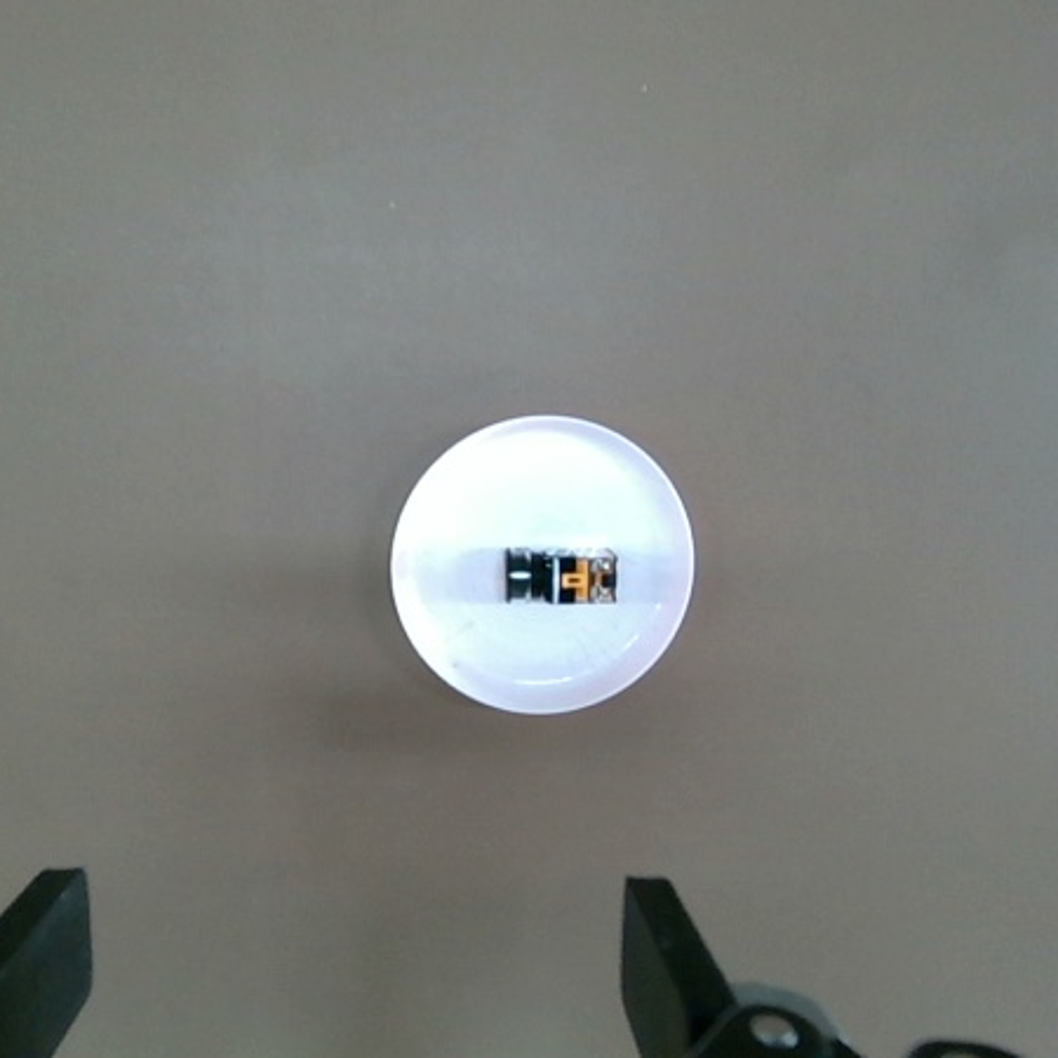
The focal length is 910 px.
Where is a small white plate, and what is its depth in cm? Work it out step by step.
Location: (541, 483)
Endpoints: (391, 565), (692, 565)
Span in pixels = 692 − 391 = 301 px
True span ≈ 18.5 cm
Distance from the camera = focal length × true span ÷ span in pixels = 910 × 18.5 ÷ 301 = 55.9 cm
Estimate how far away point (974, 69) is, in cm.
52.2
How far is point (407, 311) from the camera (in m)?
0.548
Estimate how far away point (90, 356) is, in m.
0.553
